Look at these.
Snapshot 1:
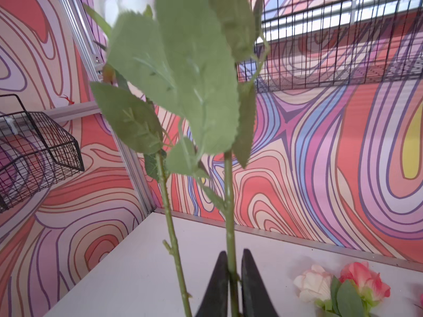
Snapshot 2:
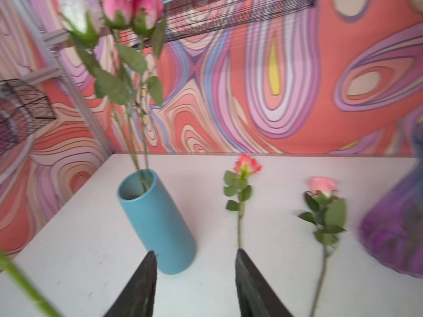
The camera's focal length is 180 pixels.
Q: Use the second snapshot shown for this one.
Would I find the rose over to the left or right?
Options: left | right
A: left
